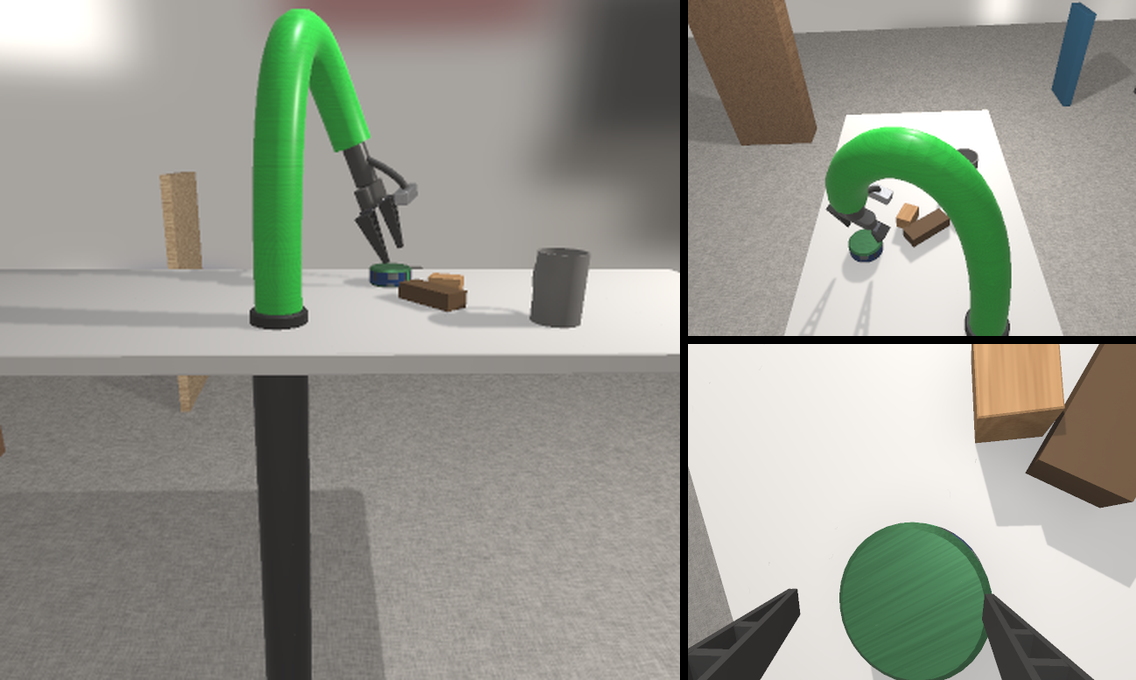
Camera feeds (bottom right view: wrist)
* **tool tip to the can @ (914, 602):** 1.0 in
